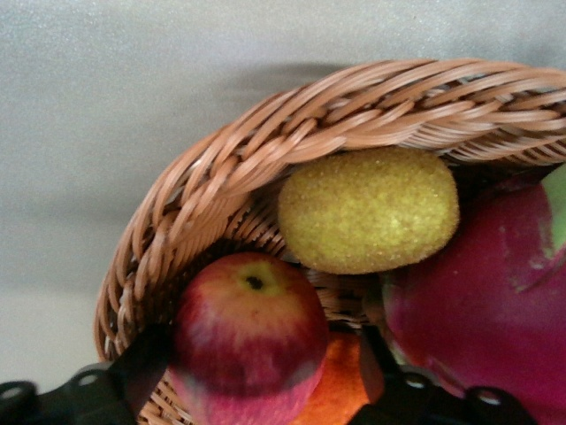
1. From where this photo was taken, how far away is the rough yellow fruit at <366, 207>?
11.2 centimeters from the camera.
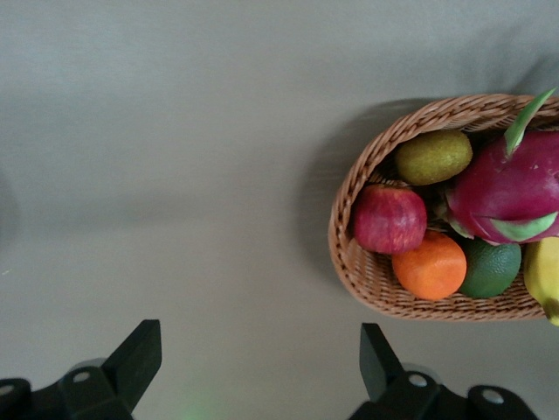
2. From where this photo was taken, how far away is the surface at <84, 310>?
42.9 centimeters from the camera.
